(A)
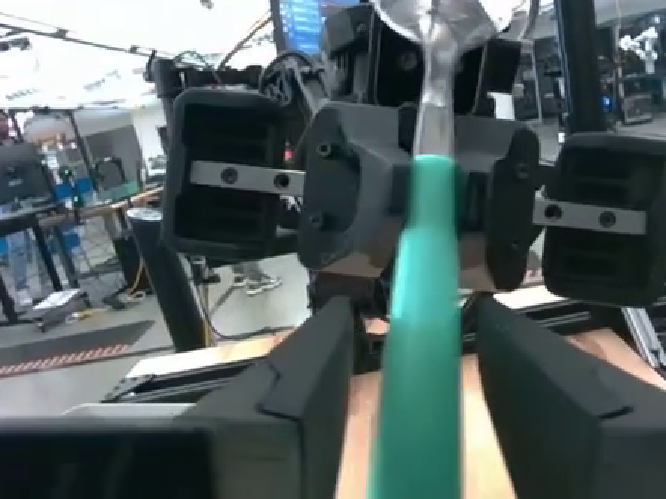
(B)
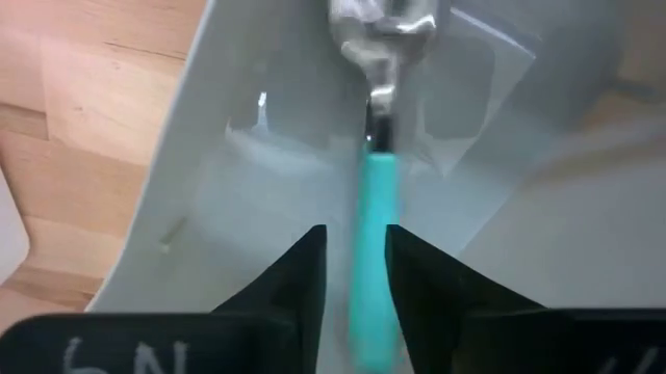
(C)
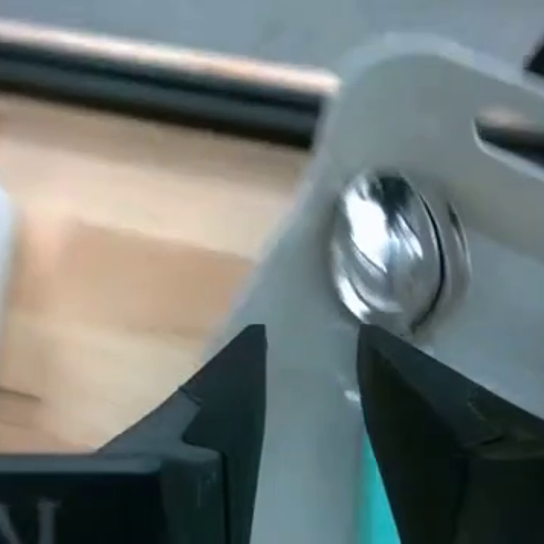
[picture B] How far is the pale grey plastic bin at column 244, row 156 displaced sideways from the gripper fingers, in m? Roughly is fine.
0.05 to the left

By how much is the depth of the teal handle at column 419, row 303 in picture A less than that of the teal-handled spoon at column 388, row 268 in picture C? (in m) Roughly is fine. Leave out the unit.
0.08

